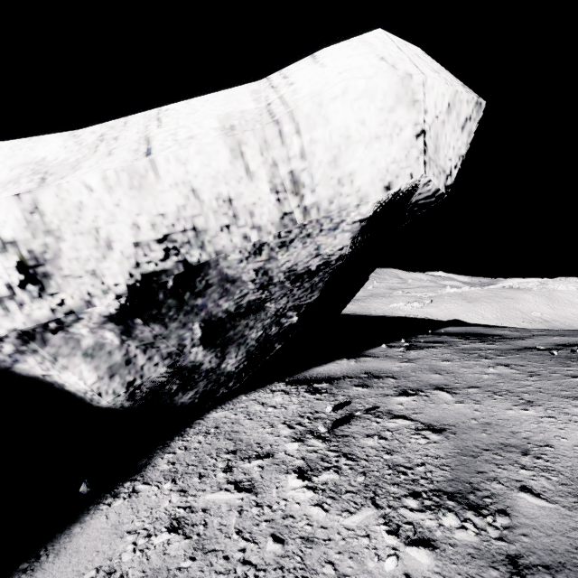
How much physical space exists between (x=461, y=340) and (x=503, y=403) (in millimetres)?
2348

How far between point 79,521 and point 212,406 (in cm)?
114

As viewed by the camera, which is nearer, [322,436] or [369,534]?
[369,534]

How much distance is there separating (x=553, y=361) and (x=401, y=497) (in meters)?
2.30

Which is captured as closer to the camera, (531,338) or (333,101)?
(333,101)

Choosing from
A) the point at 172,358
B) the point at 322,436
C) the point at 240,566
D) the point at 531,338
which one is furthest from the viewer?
the point at 531,338

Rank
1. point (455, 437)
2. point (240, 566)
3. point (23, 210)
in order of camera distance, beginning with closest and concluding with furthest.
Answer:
point (240, 566), point (23, 210), point (455, 437)

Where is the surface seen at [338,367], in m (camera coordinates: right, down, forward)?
(0.51, 0.81, 3.01)

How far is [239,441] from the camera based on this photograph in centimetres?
174

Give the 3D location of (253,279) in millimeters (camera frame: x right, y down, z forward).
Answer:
(-221, -59, 1789)

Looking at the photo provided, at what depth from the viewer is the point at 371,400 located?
2.05 metres

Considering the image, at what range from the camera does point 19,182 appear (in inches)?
52.5

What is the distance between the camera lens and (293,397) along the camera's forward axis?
2.31 metres

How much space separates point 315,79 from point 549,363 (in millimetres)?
2851

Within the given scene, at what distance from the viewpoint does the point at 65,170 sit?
136 centimetres

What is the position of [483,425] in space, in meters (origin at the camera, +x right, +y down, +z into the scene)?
(1.03, 0.73, 1.53)

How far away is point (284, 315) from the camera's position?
7.17 ft

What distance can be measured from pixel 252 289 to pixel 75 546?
1.36 m

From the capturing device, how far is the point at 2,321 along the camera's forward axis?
4.56ft

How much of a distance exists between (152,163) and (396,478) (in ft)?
5.85

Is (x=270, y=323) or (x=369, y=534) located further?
(x=270, y=323)

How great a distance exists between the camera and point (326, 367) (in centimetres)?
306

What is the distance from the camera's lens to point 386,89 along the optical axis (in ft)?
4.52
